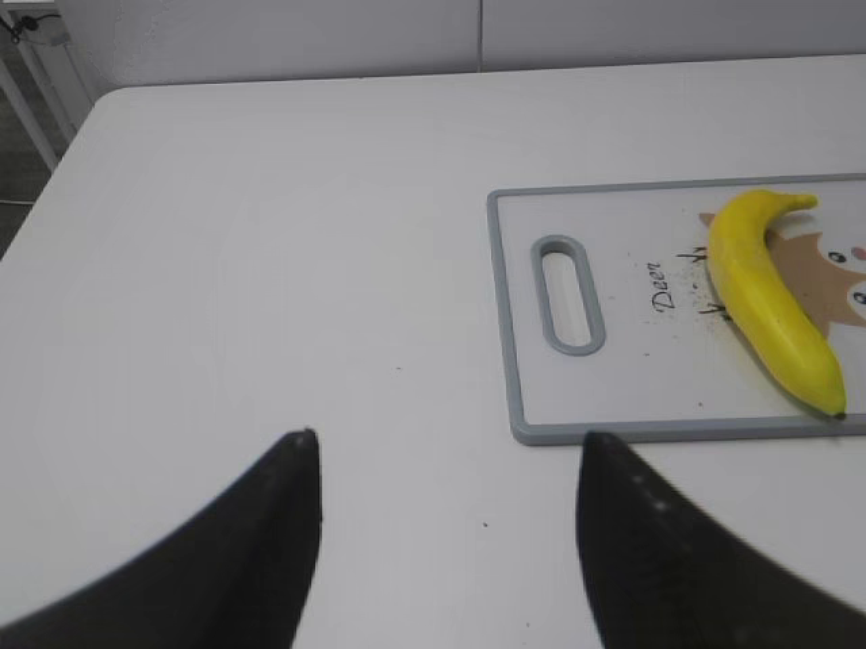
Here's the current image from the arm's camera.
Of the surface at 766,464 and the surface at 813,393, the surface at 813,393 is higher.
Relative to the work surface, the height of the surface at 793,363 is 3.4cm.
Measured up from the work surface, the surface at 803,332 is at 3.9cm.
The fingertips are 23.9cm off the work surface.
